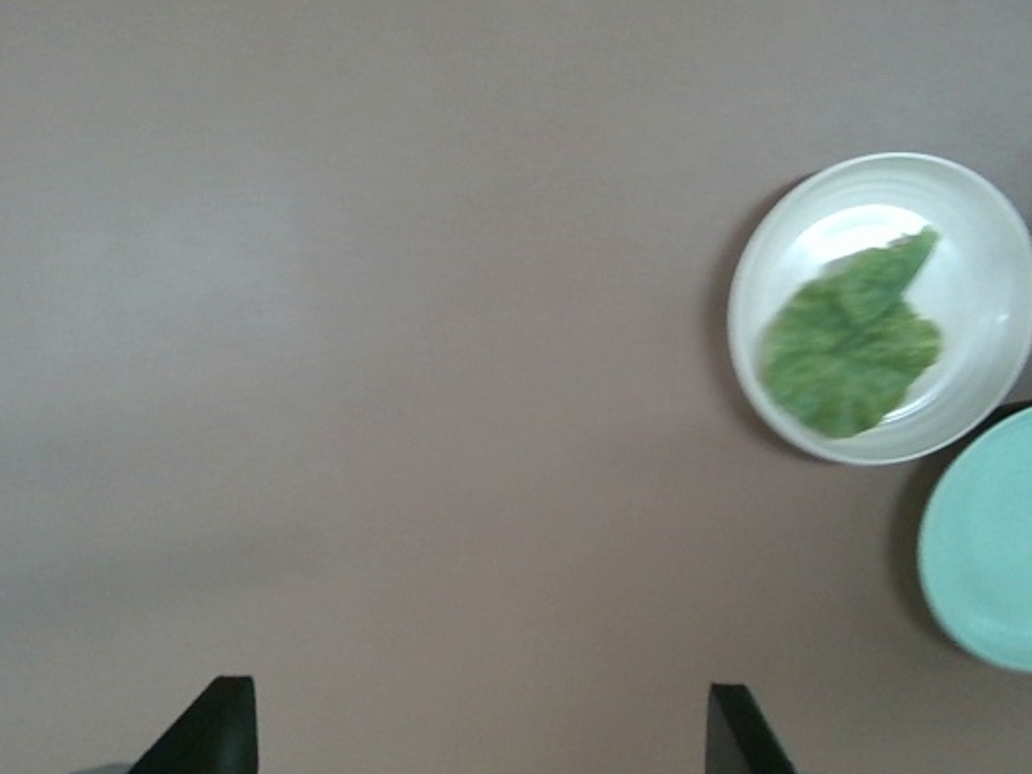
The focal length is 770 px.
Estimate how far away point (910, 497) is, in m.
0.538
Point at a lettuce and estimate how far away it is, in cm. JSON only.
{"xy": [852, 339], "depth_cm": 50.0}
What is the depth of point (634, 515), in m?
0.538
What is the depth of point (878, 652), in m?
0.561
